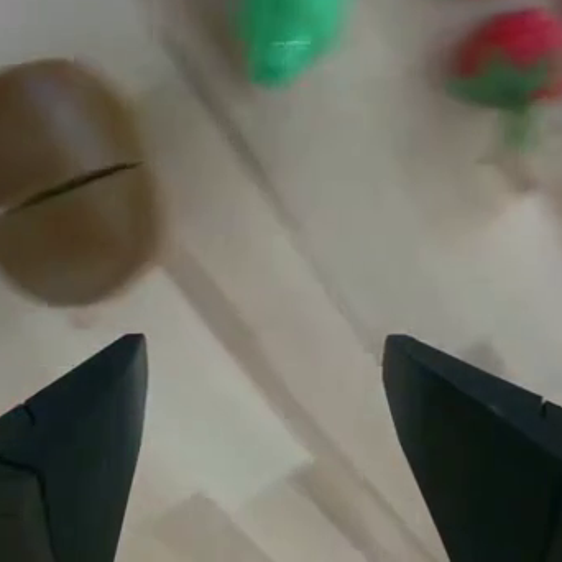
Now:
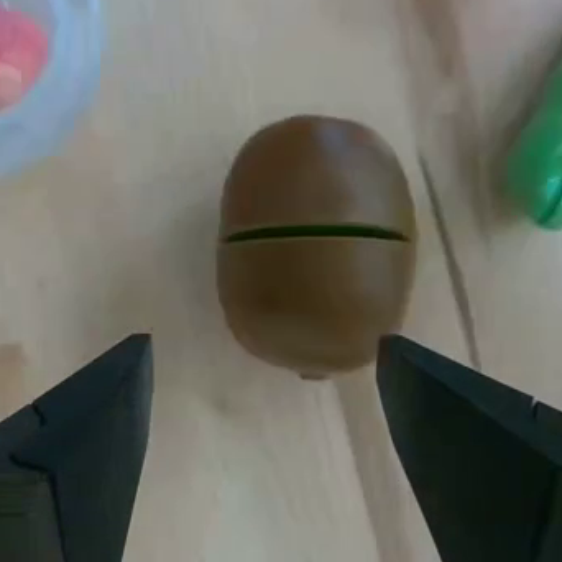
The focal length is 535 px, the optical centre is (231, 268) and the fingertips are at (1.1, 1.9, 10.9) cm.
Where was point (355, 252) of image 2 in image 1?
[92, 199]
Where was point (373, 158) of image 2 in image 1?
[86, 96]
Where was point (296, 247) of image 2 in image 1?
[46, 213]
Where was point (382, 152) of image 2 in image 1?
[93, 85]
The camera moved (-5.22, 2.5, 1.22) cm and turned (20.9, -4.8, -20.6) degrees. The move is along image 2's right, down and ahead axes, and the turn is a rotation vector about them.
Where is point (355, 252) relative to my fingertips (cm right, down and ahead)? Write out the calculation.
Match in image 1: (92, 199)
Lens distortion: small
Corrected for the turn = (92, 199) rotated by (-20.9, 4.8, 20.6) degrees = (136, 355)
Disparity in x = 136 − 355 = -219 px
Pixels from centre = 136 − 231 = -95 px
Depth = (focal length × move right − pixels from centre × move ahead) / disparity = (535 × (-5.22) − (-95) × 1.22) / (-219) = (-2792.7 − (-115.9)) / (-219) = -2676.8 / (-219) = 12.2 cm
Right of the camera = (x − centre x) × depth / focal length = (355 − 231) × 12.2 / 535 = 2.8 cm
Down from the camera = (y − centre y) × depth / focal length = (252 − 268) × 12.2 / 535 = -0.4 cm
Offset = (right, down, depth) − fingertips = (2.8, -0.4, 12.2) − (1.1, 1.9, 10.9) = (1.7, -2.3, 1.3) cm
Between the fingers? no
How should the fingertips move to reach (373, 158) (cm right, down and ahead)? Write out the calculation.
Match in image 1: (86, 96)
Lens distortion: small
Corrected for the turn = (86, 96) rotated by (-20.9, 4.8, 20.6) degrees = (171, 265)
Disparity in x = 171 − 373 = -202 px
Pixels from centre = 171 − 231 = -60 px
Depth = (focal length × move right − pixels from centre × move ahead) / disparity = (535 × (-5.22) − (-60) × 1.22) / (-202) = (-2792.7 − (-73.2)) / (-202) = -2719.5 / (-202) = 13.5 cm
Right of the camera = (x − centre x) × depth / focal length = (373 − 231) × 13.5 / 535 = 3.6 cm
Down from the camera = (y − centre y) × depth / focal length = (158 − 268) × 13.5 / 535 = -2.8 cm
Offset = (right, down, depth) − fingertips = (3.6, -2.8, 13.5) − (1.1, 1.9, 10.9) = (2.5, -4.7, 2.6) cm
Between the fingers? no
